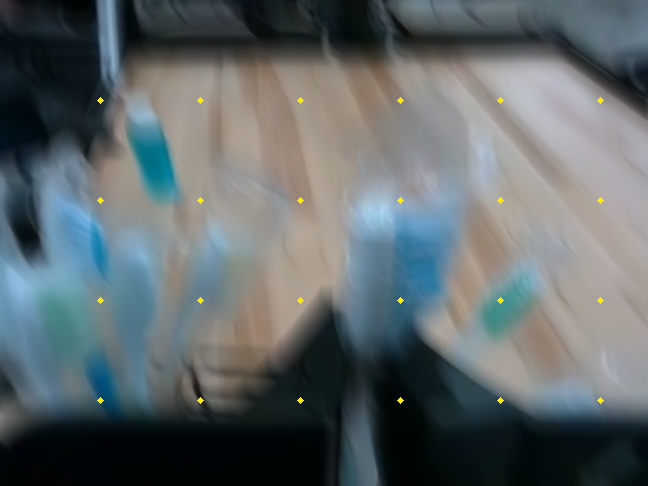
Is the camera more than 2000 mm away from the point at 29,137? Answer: no
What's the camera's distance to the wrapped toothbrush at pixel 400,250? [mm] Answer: approx. 80 mm
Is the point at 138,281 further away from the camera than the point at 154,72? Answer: no
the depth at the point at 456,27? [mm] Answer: approx. 809 mm
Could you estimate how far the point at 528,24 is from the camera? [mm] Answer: approx. 832 mm
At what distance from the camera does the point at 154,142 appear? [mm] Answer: approx. 402 mm
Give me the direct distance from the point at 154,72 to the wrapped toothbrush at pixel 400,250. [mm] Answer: approx. 678 mm
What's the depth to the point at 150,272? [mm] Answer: approx. 125 mm
